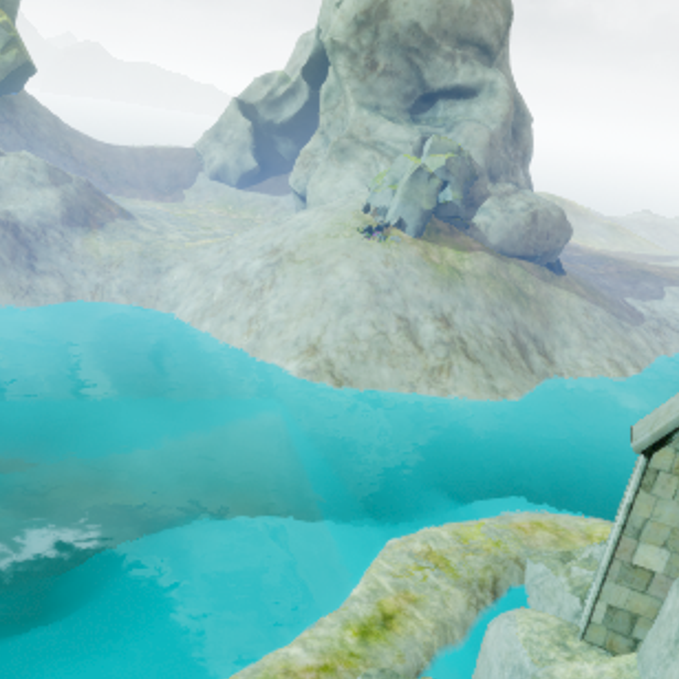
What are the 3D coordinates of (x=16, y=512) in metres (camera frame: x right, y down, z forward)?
(-13.68, 7.30, 28.19)

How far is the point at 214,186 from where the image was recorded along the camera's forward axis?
67.7m

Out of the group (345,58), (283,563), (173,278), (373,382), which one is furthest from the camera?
(345,58)

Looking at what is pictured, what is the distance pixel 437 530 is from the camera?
24.2m

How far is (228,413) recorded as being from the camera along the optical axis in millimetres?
34850

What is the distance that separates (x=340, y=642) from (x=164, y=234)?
3916 cm

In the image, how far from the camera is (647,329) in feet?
175

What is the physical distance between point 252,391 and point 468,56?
30.7 meters

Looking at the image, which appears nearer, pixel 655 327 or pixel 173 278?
pixel 173 278

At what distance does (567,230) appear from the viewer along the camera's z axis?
50.3 meters

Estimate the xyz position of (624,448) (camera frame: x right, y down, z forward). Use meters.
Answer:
(14.50, 5.70, 38.24)

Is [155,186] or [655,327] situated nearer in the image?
[655,327]

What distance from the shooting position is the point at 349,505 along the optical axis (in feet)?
104

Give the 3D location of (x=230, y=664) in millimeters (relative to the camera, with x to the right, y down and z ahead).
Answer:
(-2875, 8394, 17734)

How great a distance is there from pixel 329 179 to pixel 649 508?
40086 mm

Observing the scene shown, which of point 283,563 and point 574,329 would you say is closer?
point 283,563

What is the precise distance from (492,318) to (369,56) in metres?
22.2

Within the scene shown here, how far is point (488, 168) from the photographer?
49.6 m

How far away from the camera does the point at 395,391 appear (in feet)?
120

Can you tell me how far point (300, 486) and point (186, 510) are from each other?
5.38 meters

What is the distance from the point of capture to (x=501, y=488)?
36033 mm

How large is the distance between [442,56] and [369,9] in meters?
6.02

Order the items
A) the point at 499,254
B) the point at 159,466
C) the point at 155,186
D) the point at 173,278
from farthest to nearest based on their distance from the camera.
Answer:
the point at 155,186 > the point at 499,254 > the point at 173,278 > the point at 159,466
